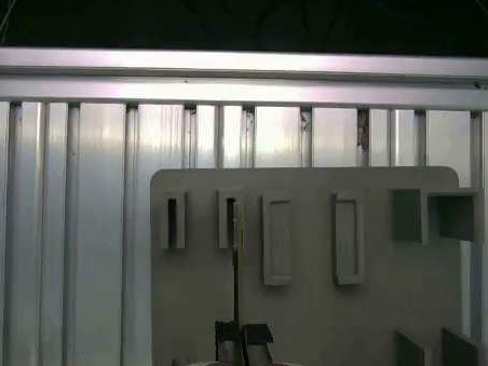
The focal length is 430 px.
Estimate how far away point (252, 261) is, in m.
0.281
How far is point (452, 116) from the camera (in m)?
0.295
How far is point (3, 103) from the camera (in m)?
0.291
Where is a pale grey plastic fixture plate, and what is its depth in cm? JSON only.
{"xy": [350, 267], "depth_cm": 27.3}
